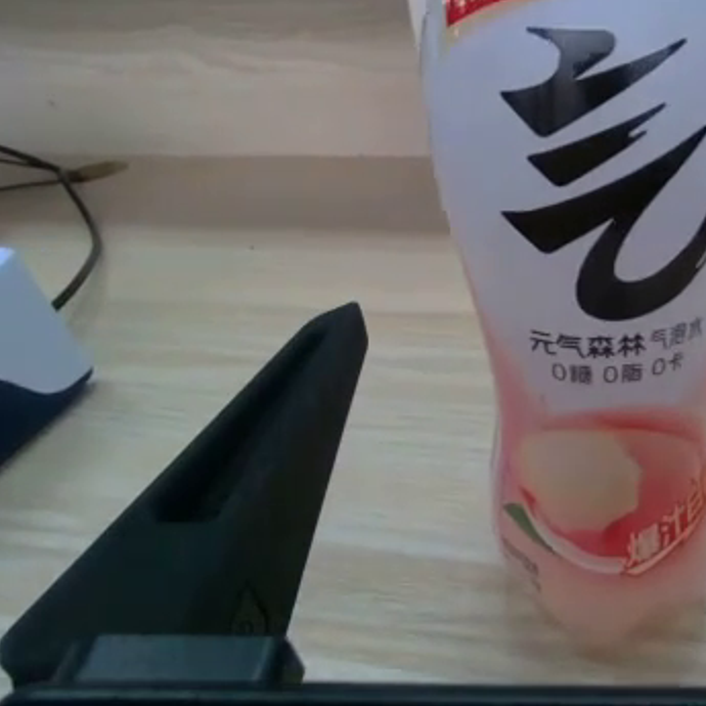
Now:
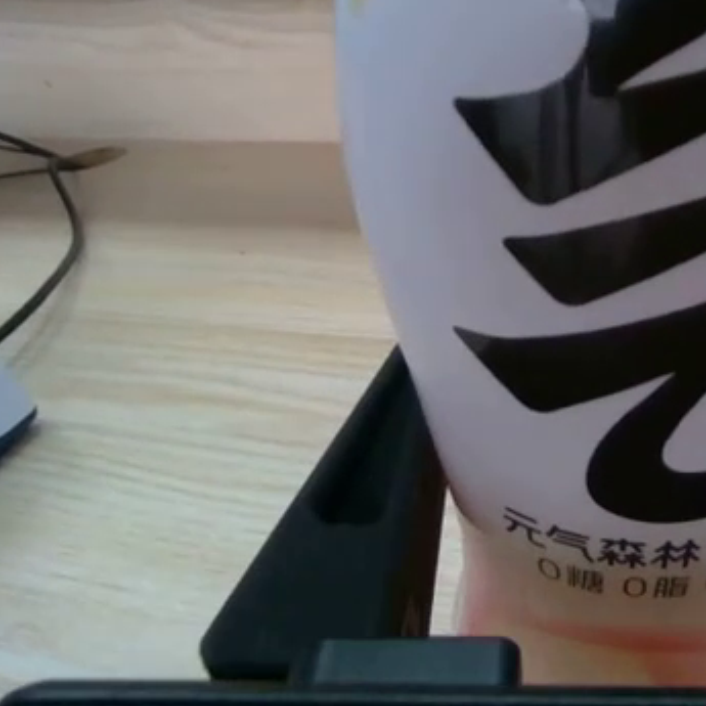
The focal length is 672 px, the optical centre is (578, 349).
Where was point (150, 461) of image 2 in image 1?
[195, 406]
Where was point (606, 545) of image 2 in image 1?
[590, 342]
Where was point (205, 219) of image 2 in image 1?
[214, 222]
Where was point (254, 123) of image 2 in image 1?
[251, 140]
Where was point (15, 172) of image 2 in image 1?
[26, 183]
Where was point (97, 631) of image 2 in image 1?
hidden
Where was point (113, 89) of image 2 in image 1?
[117, 109]
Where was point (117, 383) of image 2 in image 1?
[155, 351]
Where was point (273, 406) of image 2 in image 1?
hidden
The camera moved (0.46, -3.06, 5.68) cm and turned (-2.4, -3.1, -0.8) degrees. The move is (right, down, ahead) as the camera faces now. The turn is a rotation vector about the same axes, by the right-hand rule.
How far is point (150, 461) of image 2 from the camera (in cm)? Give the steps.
Same point in image 1: (195, 406)
Lens distortion: small
Without the rotation = (195, 406) rotated by (2.4, 3.1, 0.8) degrees = (242, 372)
Disparity in x = 242 - 150 = 92 px
Pixels from centre = 242 - 578 = -336 px
Depth = (focal length × move right - pixels from centre × move ahead) / disparity = (672 × 0.46 - (-336) × 5.68) / 92 = (309.12 - (-1908.48)) / 92 = 2217.6 / 92 = 24.1 cm
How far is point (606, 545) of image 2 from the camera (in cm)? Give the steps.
Same point in image 1: (590, 342)
Lens distortion: small
Without the rotation = (590, 342) rotated by (2.4, 3.1, 0.8) degrees = (627, 314)
Disparity in y = 314 - 545 = -231 px
Pixels from centre = 314 - 349 = -35 px
Depth = (focal length × move down - pixels from centre × move ahead) / disparity = (672 × (-3.06) - (-35) × 5.68) / (-231) = (-2056.32 - (-198.8)) / (-231) = -1857.52 / (-231) = 8.0 cm
